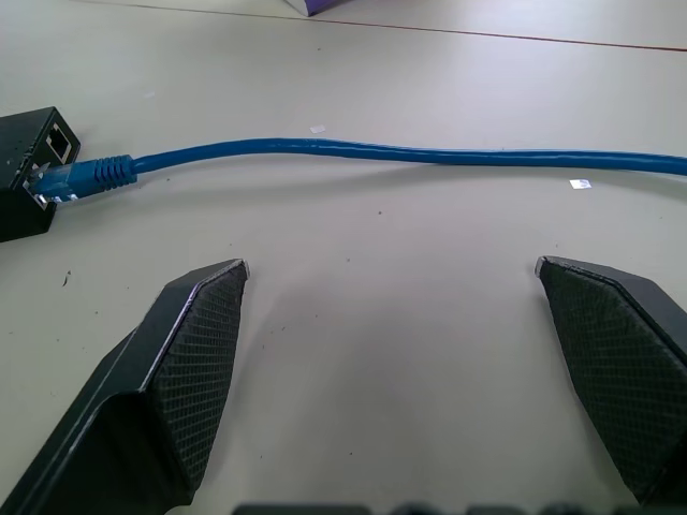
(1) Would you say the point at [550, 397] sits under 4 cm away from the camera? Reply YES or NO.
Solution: NO.
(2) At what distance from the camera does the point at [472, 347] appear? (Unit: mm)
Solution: 96
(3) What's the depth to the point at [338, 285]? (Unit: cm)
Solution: 10.8
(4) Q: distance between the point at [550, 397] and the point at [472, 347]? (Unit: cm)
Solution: 1.8
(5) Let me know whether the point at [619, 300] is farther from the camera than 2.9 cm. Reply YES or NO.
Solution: YES.
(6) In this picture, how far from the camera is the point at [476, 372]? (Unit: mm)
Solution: 92
